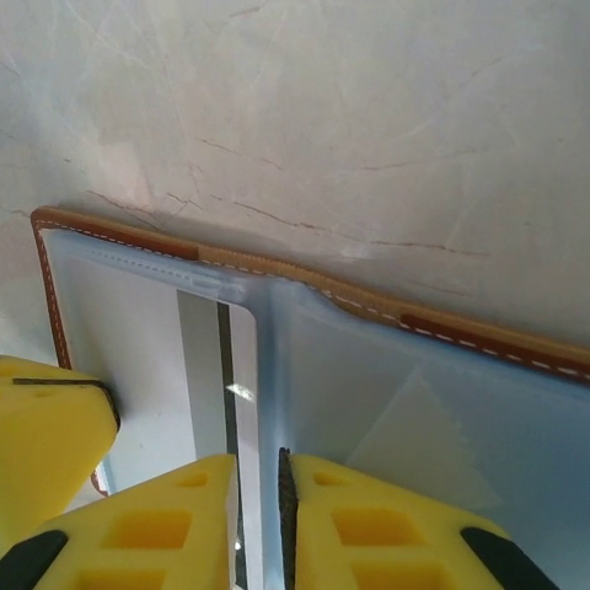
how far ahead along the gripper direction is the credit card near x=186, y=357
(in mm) 21
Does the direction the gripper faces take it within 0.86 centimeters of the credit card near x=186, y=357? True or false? False
